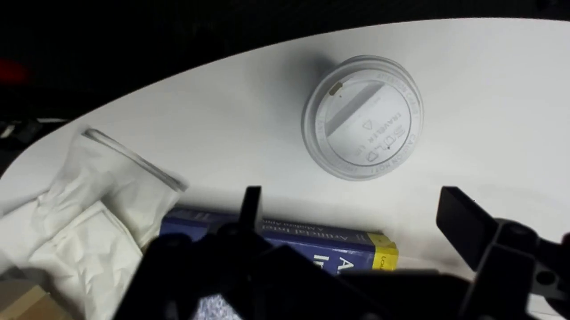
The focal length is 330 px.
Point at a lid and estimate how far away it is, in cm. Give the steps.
Location: (363, 116)
Edge pixels: (313, 158), (412, 82)
Size in the image = √((412 - 313)² + (158 - 82)²) = 125 px
True size ≈ 8.5 cm
Depth = focal length × true size / size in the image = 330 × 8.5 / 125 = 22.4 cm
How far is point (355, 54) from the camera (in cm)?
33.7
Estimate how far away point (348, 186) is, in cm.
35.4
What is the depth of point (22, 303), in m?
0.31
